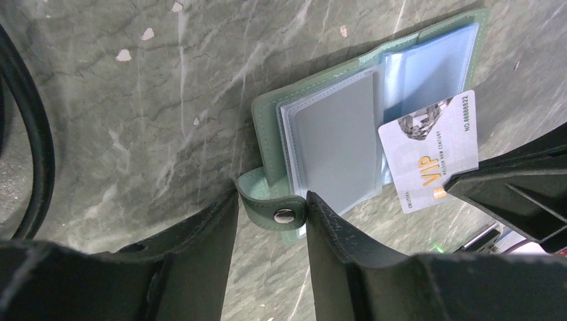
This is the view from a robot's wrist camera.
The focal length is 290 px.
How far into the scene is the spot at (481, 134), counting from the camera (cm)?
26.2 cm

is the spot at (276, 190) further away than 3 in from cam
yes

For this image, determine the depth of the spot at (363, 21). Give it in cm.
13.7 cm

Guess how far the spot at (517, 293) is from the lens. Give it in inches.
1.2 in

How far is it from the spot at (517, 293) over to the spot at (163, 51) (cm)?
11.2 cm

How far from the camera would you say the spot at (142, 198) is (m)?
0.127 m

